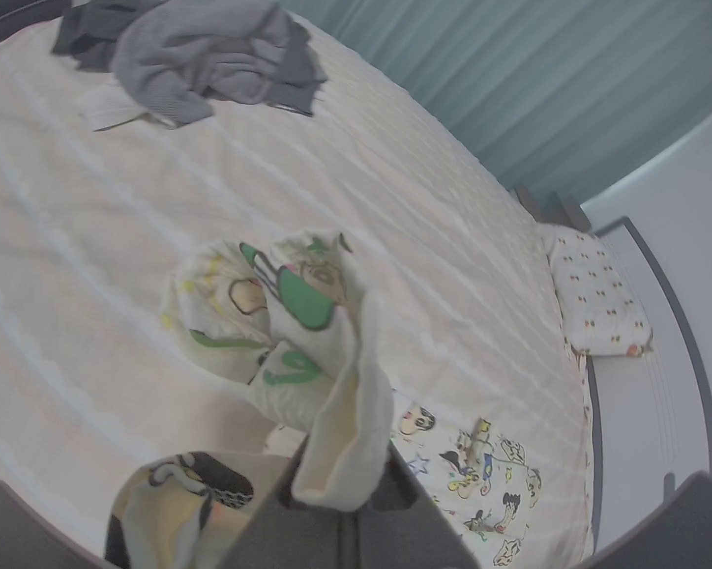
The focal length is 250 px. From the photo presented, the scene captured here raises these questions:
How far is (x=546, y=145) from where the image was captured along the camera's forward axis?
1108 mm

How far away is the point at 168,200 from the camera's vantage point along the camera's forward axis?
20.4 cm

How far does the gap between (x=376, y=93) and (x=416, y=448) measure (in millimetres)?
879

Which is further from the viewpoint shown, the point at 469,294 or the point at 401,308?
the point at 469,294

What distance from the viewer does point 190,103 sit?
0.24m

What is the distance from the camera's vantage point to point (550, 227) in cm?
100.2

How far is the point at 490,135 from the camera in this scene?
1152mm

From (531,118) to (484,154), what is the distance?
1.065 feet

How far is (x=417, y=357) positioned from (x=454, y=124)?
1.35 m

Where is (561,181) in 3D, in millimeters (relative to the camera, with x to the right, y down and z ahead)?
(1272, -623, 1245)

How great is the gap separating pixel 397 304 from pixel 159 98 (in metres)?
0.38

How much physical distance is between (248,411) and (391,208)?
13.74 inches

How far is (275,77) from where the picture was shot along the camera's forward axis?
0.33 m

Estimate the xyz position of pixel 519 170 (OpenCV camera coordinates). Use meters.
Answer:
(0.985, -0.672, 1.290)

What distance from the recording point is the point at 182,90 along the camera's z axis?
0.22 metres

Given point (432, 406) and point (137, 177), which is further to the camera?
point (432, 406)

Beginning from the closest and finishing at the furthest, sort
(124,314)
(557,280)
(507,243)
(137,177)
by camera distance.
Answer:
(124,314), (137,177), (507,243), (557,280)

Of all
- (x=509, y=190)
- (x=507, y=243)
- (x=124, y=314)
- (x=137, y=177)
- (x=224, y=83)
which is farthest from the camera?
(x=509, y=190)

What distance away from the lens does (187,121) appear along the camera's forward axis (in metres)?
0.24

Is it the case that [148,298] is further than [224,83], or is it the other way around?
[224,83]

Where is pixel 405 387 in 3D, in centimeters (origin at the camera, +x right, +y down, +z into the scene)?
(5.6, 11.5, 27.2)

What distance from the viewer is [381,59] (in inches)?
39.28

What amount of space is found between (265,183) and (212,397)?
23.8 cm
